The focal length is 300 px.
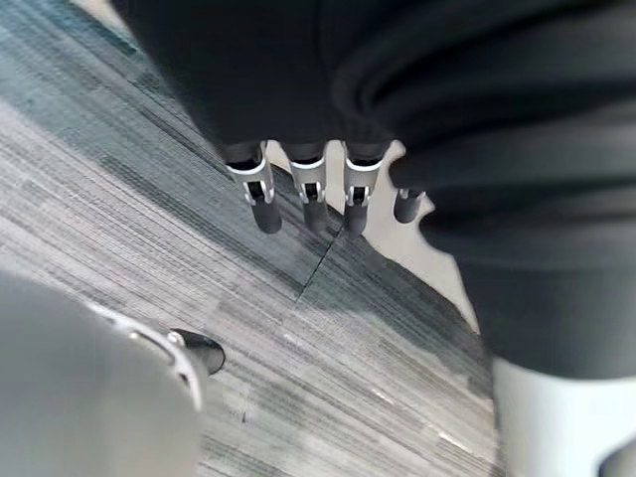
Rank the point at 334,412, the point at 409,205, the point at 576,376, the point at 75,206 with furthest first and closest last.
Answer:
the point at 334,412
the point at 75,206
the point at 409,205
the point at 576,376

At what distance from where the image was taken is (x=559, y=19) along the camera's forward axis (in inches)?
1.63

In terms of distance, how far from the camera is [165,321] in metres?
0.480

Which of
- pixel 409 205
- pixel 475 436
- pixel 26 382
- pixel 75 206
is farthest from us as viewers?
pixel 475 436

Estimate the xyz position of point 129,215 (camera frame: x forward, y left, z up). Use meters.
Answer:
(0.485, 0.317, 0.053)

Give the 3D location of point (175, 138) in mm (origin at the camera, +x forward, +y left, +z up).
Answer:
(526, 264, 191)

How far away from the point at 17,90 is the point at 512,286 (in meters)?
0.690

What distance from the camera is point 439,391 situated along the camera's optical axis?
0.660m

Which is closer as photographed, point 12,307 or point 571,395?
point 571,395

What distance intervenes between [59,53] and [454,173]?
0.690m

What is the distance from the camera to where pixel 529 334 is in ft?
0.216

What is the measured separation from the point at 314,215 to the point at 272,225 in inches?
1.06

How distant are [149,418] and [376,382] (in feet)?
1.686

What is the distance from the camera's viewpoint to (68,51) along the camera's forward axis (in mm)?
484

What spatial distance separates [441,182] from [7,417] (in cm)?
14.9

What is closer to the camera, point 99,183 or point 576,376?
point 576,376

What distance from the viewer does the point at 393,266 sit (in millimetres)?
648

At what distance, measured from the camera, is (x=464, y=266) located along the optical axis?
0.071m

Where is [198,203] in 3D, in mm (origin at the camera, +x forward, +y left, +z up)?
(523, 223, 78)

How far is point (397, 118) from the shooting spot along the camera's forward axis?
0.064m

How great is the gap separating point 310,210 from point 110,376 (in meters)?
0.130

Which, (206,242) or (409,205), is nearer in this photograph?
(409,205)

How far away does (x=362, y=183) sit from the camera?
0.146 meters
